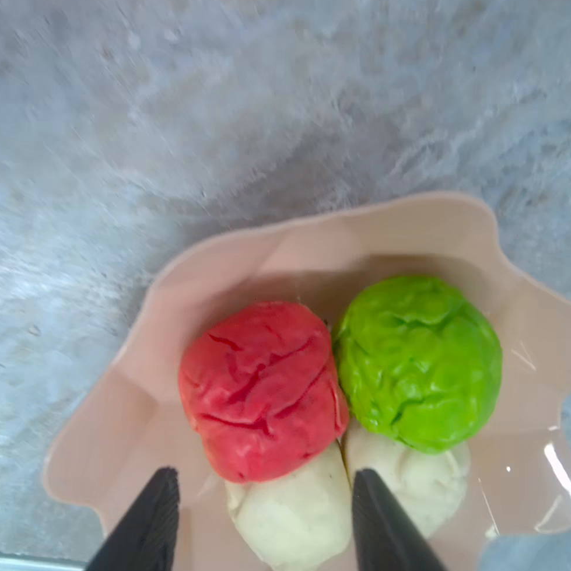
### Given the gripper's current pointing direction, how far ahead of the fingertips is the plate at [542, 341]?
8.5 cm

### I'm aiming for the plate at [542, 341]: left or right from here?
right

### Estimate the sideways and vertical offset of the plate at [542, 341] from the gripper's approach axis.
right by 13.0 cm and down by 2.3 cm

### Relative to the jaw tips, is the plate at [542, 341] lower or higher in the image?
higher

